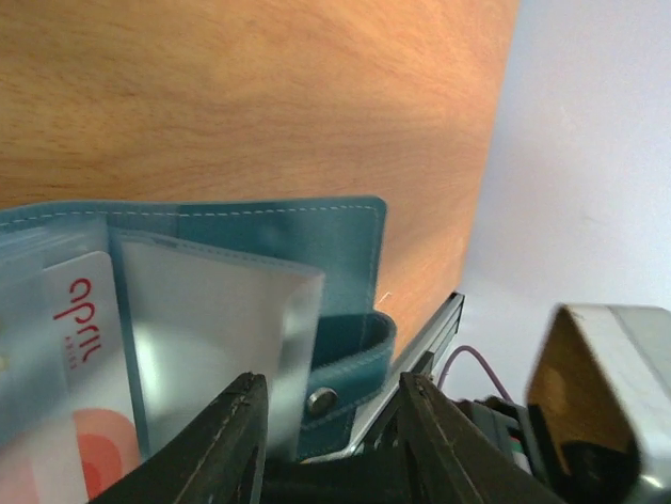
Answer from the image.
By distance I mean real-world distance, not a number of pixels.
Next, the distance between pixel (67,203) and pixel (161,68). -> Pixel (67,203) and pixel (161,68) are 43 mm apart.
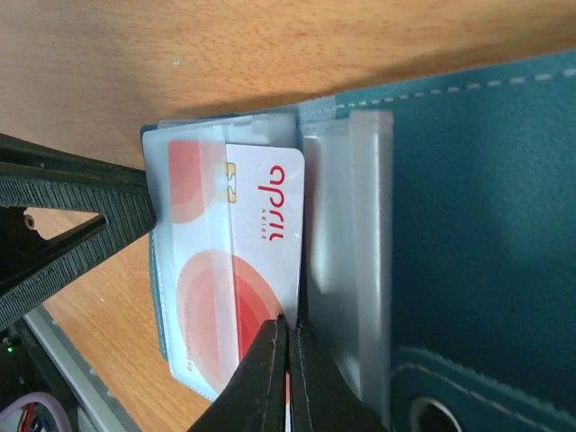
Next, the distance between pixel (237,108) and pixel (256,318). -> Pixel (237,108) and pixel (256,318) are 64 mm apart.
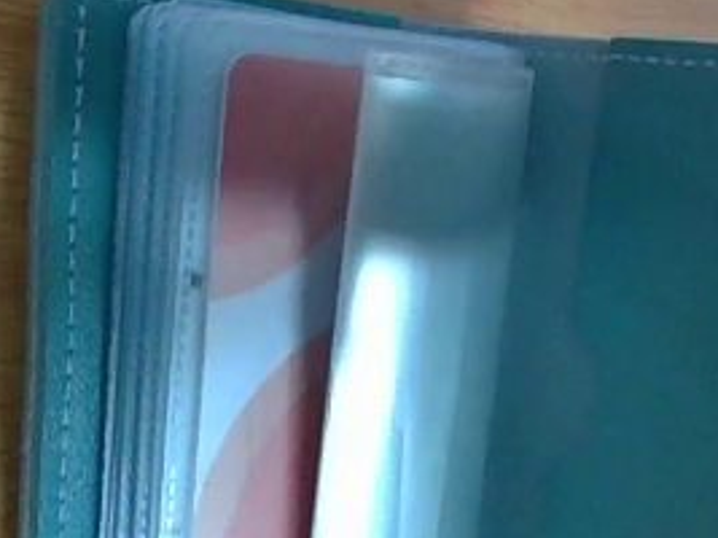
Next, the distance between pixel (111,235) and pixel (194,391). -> Pixel (111,235) and pixel (194,391) are 19 mm apart.
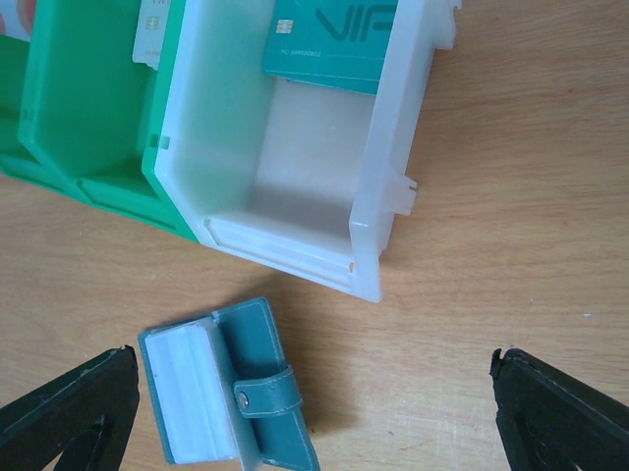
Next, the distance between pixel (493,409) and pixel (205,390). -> Pixel (493,409) and pixel (205,390) are 182 mm apart.
